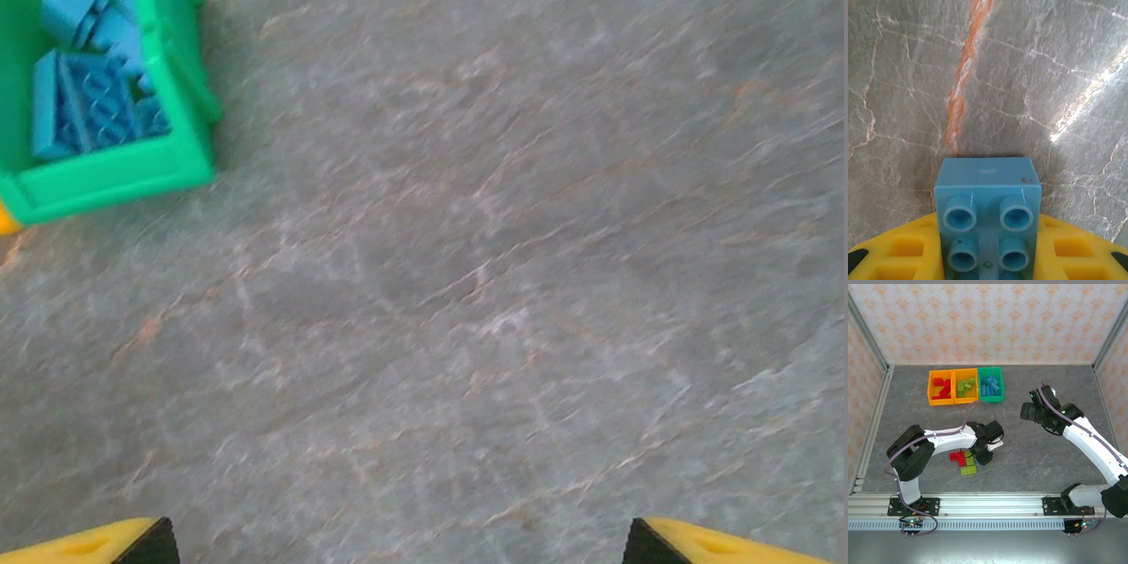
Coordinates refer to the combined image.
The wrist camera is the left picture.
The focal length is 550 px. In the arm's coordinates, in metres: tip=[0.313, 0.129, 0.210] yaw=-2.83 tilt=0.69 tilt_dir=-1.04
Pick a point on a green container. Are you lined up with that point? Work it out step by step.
Green container: at (117, 177)
Where the gripper would land, going straight down: (467, 484)
Error right in the picture: about -0.185 m
Error up in the picture: about 0.164 m
Picture right, in the arm's axes = (cos(yaw), sin(yaw)) = (cos(-2.83), sin(-2.83)) = (-0.952, -0.307)
Picture up, in the arm's axes = (-sin(yaw), cos(yaw)) = (0.307, -0.952)
Move = error right * picture right + error up * picture up = -0.185 * (-0.952, -0.307) + 0.164 * (0.307, -0.952) = (0.226, -0.099) m
Goal = tip + move = (0.313, 0.129) + (0.226, -0.099) = (0.539, 0.030) m
Distance to move = sqrt(0.226^2 + (-0.099)^2) = 0.247 m
Lined up (within 0.02 m)? 0.247 >= 0.02, so no
